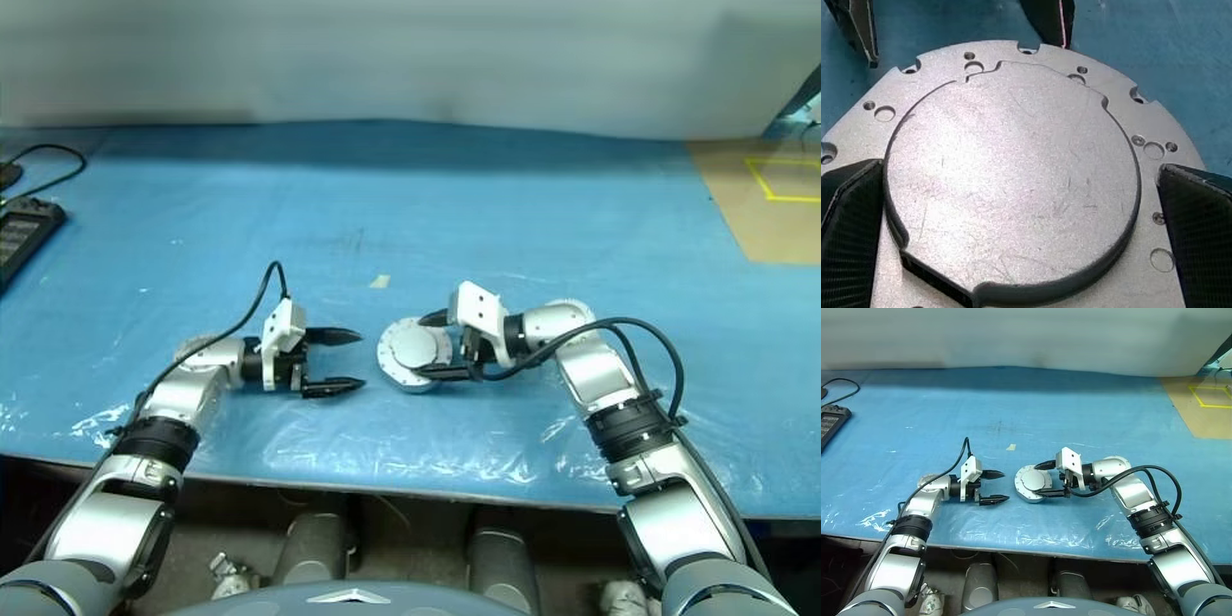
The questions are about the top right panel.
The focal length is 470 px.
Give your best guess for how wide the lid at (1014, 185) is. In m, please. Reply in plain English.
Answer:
The estimated width of the lid at (1014, 185) is 0.053 metres.
